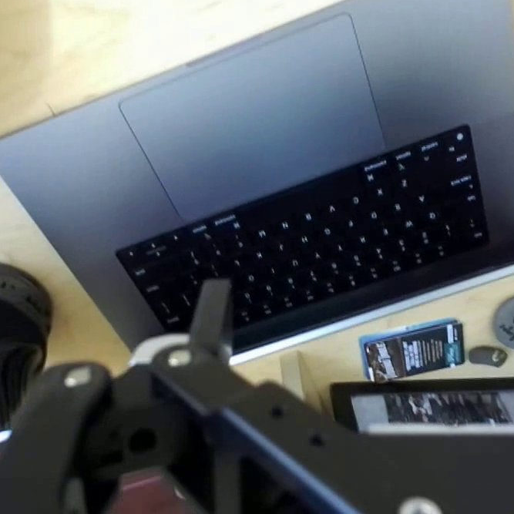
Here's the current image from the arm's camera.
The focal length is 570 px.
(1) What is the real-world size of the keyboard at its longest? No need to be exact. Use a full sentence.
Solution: The physical length of the keyboard comes to roughly 279 mm.
